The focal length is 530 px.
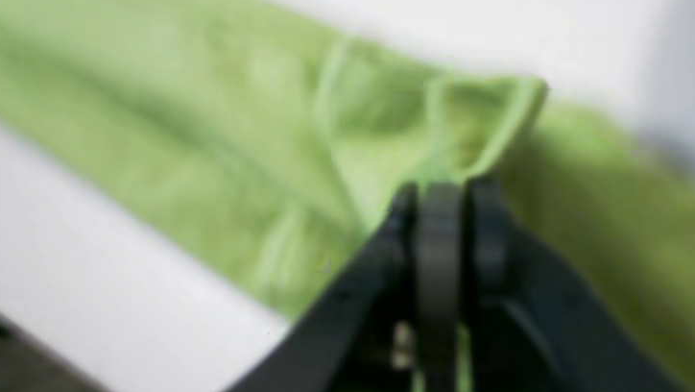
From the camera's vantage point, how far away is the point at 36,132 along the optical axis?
0.936 feet

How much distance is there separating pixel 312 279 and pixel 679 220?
0.13 metres

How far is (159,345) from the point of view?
247 millimetres

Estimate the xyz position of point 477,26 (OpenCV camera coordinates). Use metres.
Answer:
(0.050, -0.065, 0.203)

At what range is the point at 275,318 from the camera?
0.730ft

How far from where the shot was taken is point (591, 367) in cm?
6.1

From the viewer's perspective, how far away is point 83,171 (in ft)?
0.89

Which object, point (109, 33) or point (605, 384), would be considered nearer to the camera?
point (605, 384)

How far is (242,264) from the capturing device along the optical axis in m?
0.22

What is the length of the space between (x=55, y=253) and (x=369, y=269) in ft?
0.76

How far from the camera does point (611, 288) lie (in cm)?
14.7

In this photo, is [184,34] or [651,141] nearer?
[651,141]

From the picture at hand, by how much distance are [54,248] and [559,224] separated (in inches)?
9.28

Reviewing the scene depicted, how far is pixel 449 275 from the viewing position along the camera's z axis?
88mm

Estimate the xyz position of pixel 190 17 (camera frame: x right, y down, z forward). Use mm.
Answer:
(-65, -76, 256)

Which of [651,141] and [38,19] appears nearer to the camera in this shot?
[651,141]

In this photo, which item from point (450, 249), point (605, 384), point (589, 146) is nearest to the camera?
point (605, 384)

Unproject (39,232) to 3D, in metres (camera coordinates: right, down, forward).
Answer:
(-0.142, 0.019, 0.283)

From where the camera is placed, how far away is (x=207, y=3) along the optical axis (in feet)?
0.83

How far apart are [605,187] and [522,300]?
0.314 ft

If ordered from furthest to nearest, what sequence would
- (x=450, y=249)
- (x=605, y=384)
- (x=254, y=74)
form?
(x=254, y=74)
(x=450, y=249)
(x=605, y=384)

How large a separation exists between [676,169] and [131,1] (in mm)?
244

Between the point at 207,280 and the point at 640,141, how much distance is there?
0.18 meters
